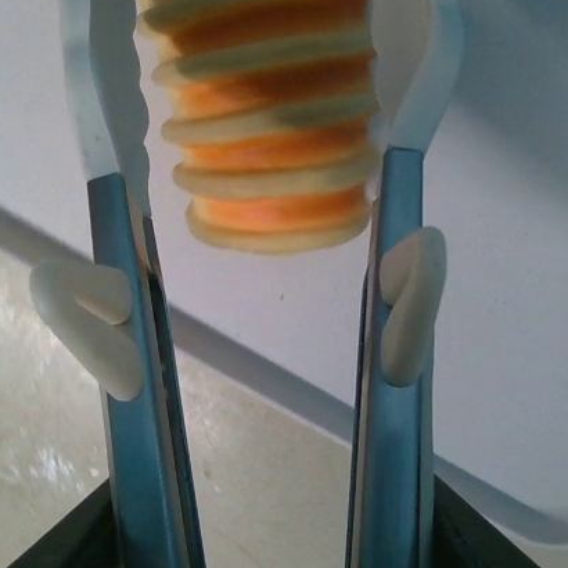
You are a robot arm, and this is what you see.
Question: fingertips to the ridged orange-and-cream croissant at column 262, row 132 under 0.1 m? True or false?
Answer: true

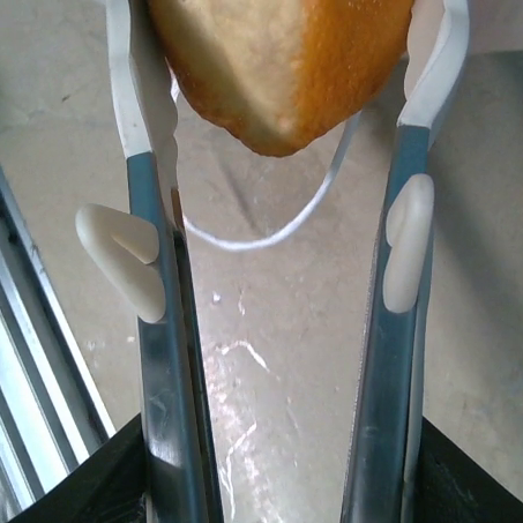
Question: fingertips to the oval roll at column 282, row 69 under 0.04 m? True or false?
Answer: false

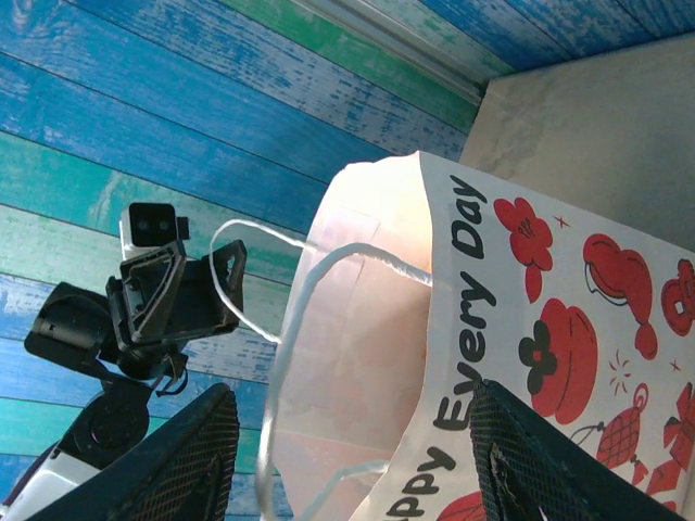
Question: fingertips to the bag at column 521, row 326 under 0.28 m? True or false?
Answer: true

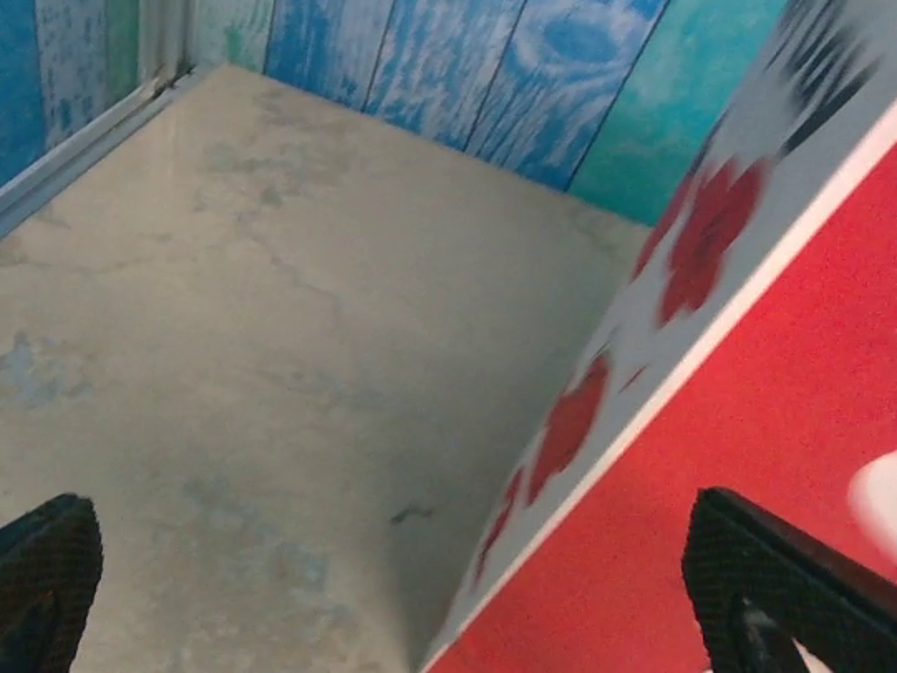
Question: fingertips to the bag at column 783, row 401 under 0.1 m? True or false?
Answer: true

